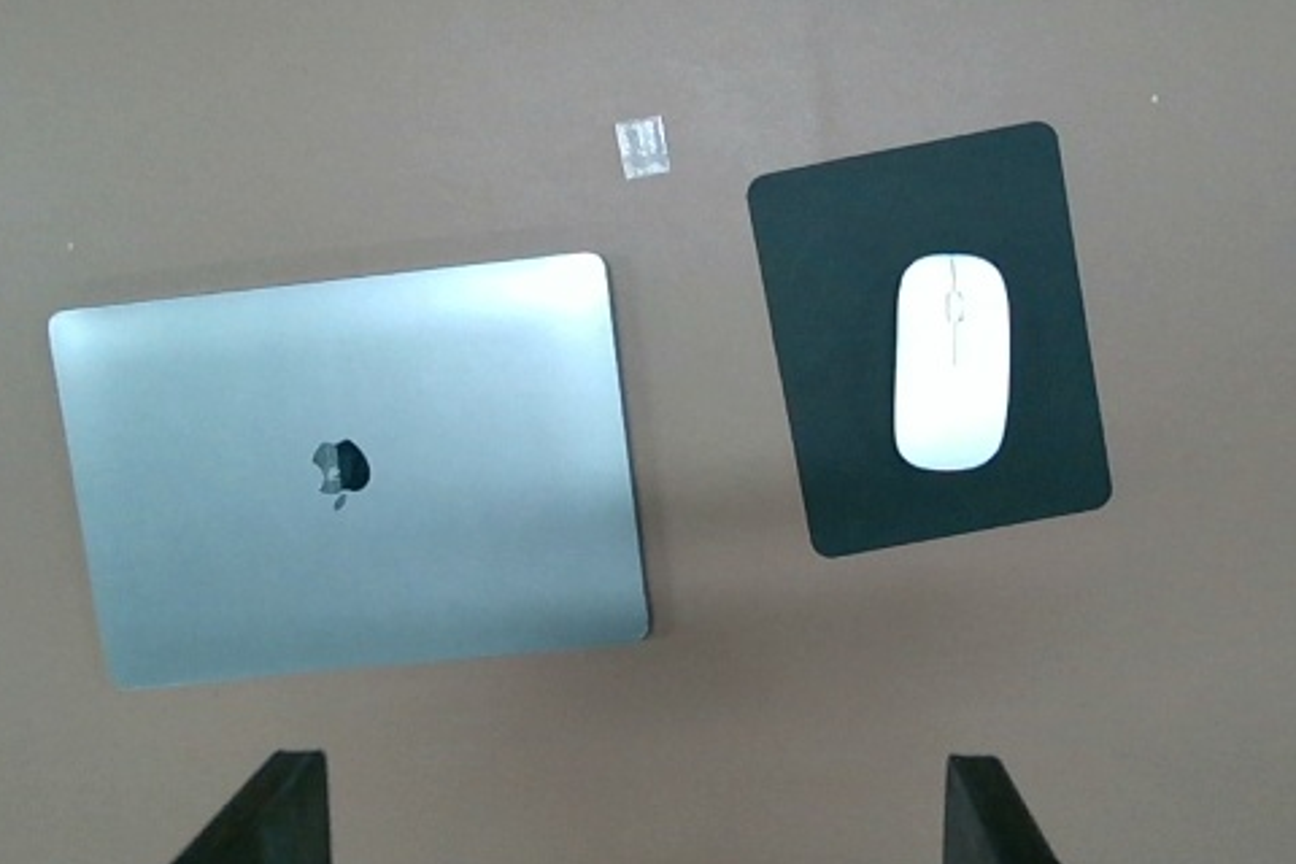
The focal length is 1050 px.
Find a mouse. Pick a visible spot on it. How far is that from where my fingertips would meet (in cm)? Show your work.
Where the fingertips would meet: at (639, 780), depth ~ 16.4 cm
Mouse: at (951, 306), depth ~ 54.9 cm
Ahead = object depth - fingertip depth = 54.9 - 16.4 = 38.5 cm
Right of the fingertips ~ 14.0 cm
Down from the fingertips ~ -10.3 cm
Total distance = sqrt(ahead**2 + right**2 + down**2) = sqrt(38.5**2 + 14.0**2 + (-10.3)**2) = 42.2 cm
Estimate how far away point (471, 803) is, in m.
0.589
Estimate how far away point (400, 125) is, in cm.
55.0
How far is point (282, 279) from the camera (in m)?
0.561
